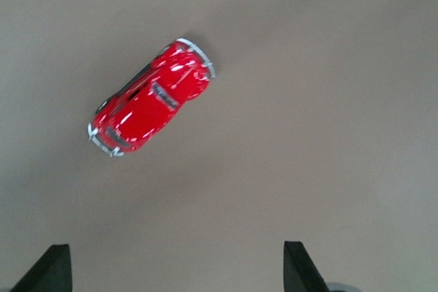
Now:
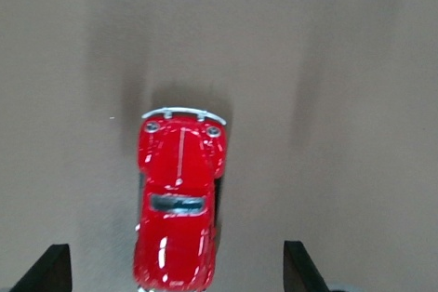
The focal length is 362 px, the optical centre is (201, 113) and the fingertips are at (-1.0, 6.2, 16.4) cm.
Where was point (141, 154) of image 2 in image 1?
[162, 58]
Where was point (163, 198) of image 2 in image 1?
[159, 88]
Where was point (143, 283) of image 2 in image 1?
[97, 121]
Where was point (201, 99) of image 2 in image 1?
[210, 53]
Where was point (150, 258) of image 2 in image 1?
[120, 113]
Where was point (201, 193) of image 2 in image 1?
[181, 99]
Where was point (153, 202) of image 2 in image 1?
[153, 87]
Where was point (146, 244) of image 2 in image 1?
[124, 103]
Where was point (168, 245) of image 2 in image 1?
[138, 113]
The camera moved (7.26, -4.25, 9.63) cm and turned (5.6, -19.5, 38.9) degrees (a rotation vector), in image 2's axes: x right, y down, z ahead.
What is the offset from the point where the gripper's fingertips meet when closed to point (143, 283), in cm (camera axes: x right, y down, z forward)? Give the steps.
Same point in image 1: (97, 121)
Lens distortion: small
With the camera's turn undone = (97, 121) rotated by (-5.6, 19.5, -38.9) degrees = (253, 176)
Shift in x = 253 - 143 = 110 px
Pixels from centre = 253 - 201 = 52 px
Depth = (focal length * move right - pixels from centre * move ahead) / shift = (362 * 7.26 - 52 * 9.63) / 110 = (2628.12 - 500.76) / 110 = 2127.36 / 110 = 19.3 cm
Right of the camera = (x - centre x) * depth / focal length = (143 - 201) * 19.3 / 362 = -3.1 cm
Down from the camera = (y - centre y) * depth / focal length = (283 - 113) * 19.3 / 362 = 9.1 cm
From the fingertips = (right, down, depth) - fingertips = (-3.1, 9.1, 19.3) - (-1.0, 6.2, 16.4) = (-2.1, 2.9, 2.9) cm
Would the fingertips close on that exact spot? no
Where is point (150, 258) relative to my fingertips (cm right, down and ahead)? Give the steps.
Same point in image 1: (120, 113)
Lens distortion: small
With the camera's turn undone = (120, 113) rotated by (-5.6, 19.5, -38.9) degrees = (265, 156)
Shift in x = 265 - 150 = 115 px
Pixels from centre = 265 - 201 = 64 px
Depth = (focal length * move right - pixels from centre * move ahead) / shift = (362 * 7.26 - 64 * 9.63) / 115 = (2628.12 - 616.32) / 115 = 2011.8 / 115 = 17.5 cm
Right of the camera = (x - centre x) * depth / focal length = (150 - 201) * 17.5 / 362 = -2.5 cm
Down from the camera = (y - centre y) * depth / focal length = (258 - 113) * 17.5 / 362 = 7.0 cm
From the fingertips = (right, down, depth) - fingertips = (-2.5, 7.0, 17.5) - (-1.0, 6.2, 16.4) = (-1.5, 0.8, 1.1) cm
Would the fingertips close on that exact spot? maybe
